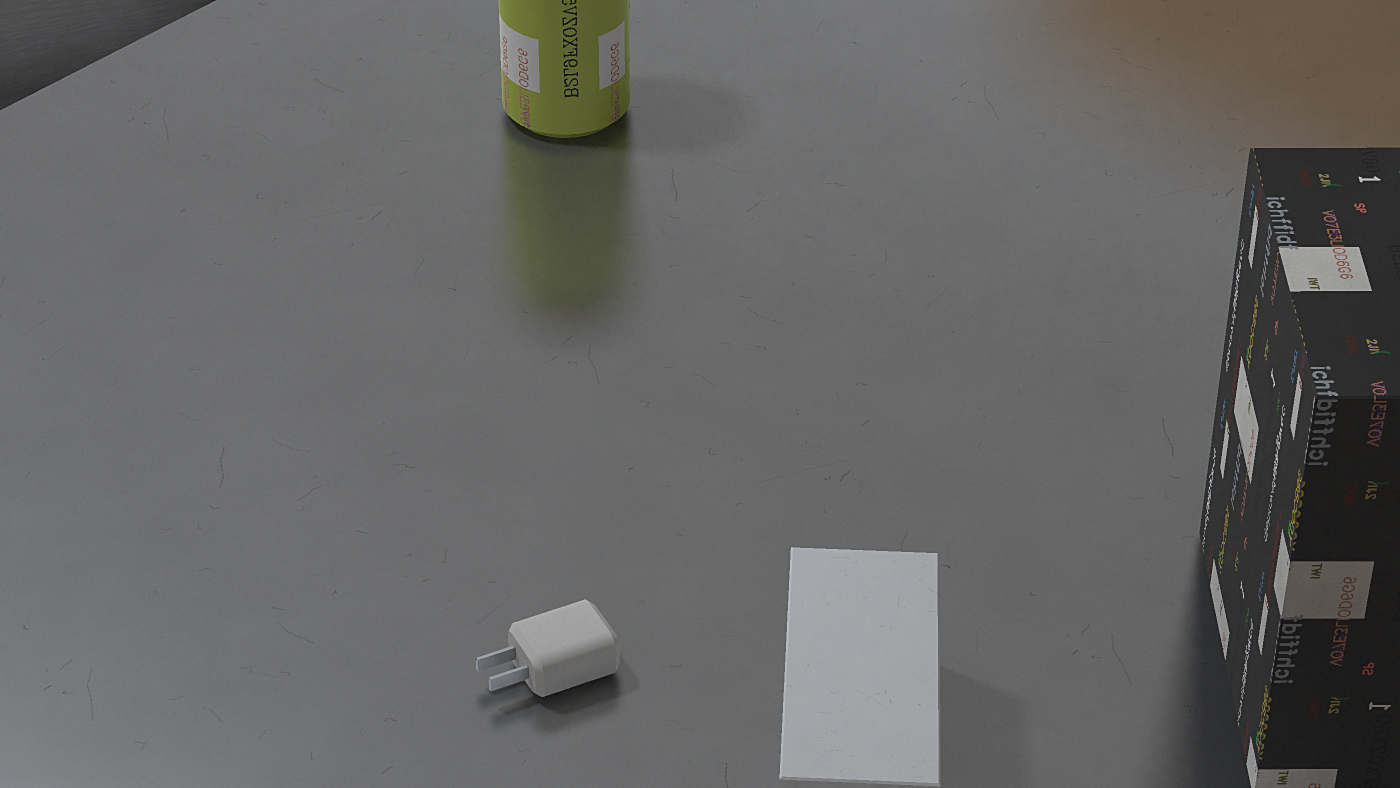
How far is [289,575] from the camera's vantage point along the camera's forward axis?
4.444 feet

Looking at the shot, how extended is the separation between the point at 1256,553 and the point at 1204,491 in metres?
0.16

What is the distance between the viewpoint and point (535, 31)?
1574mm

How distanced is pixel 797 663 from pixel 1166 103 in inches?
20.63

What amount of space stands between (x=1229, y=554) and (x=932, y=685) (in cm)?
15.9

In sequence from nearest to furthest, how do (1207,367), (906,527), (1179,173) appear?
(906,527) → (1207,367) → (1179,173)

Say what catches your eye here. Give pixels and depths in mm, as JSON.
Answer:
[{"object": "box", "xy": [862, 670], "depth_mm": 1225}]

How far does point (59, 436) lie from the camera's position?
4.680ft

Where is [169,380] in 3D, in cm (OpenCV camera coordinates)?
(-23.8, -0.6, 145.9)

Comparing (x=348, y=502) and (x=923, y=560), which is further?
(x=348, y=502)

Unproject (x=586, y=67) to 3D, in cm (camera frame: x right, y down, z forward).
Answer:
(-5.5, -15.9, 158.6)

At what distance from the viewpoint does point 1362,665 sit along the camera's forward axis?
1212 mm

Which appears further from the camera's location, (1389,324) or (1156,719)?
(1156,719)

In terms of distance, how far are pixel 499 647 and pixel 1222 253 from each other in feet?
1.41

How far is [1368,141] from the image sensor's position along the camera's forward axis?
63.67 inches

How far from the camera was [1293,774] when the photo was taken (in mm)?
1247

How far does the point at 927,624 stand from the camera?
1.25 m

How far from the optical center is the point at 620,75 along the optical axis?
160.5 cm
